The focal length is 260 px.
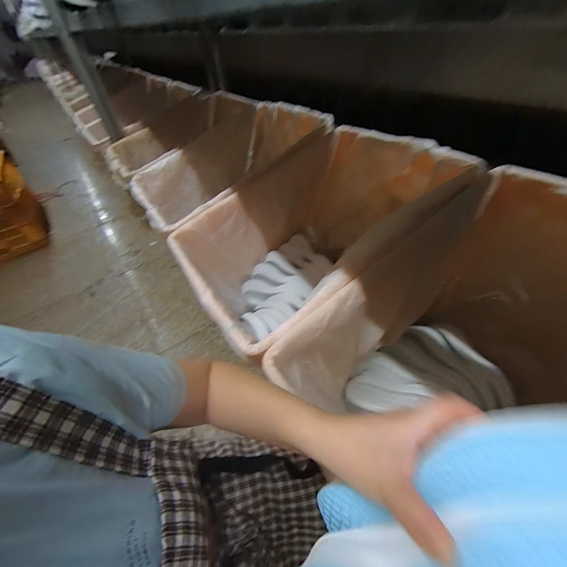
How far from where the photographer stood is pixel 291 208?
2.867 feet

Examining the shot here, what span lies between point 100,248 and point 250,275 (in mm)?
1259

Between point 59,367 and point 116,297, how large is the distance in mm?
1280

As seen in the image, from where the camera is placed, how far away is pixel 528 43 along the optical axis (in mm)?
947

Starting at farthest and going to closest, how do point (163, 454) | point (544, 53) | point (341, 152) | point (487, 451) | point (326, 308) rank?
point (544, 53)
point (341, 152)
point (326, 308)
point (163, 454)
point (487, 451)

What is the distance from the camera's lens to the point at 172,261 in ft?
4.57

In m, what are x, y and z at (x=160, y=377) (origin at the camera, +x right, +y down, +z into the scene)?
(-0.128, 0.098, 0.273)

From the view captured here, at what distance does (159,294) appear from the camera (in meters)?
1.25

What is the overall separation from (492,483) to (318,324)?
12.03 inches

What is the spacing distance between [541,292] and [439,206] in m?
0.33

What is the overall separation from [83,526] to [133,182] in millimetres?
1070

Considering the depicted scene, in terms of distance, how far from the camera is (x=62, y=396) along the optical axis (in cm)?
18.1

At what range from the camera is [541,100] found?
42.32 inches

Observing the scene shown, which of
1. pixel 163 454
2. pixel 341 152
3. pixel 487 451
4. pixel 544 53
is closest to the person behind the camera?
pixel 487 451

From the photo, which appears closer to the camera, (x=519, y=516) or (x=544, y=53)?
(x=519, y=516)

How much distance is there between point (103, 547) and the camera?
170 mm

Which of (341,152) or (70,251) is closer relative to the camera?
(341,152)

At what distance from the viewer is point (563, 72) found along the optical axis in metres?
0.97

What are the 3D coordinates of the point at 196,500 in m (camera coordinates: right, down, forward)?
(-0.083, 0.206, 0.248)

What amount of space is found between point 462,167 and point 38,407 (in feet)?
2.58

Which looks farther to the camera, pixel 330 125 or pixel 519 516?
pixel 330 125

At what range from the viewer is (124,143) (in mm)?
1368

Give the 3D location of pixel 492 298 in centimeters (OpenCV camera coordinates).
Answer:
(54.0, 4.0, 67.5)
